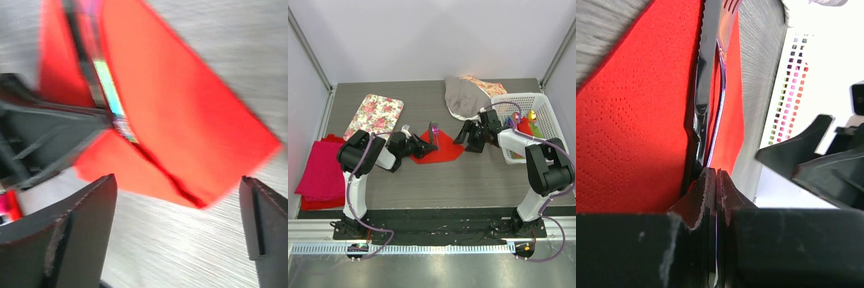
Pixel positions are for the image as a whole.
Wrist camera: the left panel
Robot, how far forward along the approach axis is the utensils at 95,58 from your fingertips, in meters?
Close to 0.108 m.
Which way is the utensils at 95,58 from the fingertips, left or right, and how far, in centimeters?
Probably 6.2 cm left.
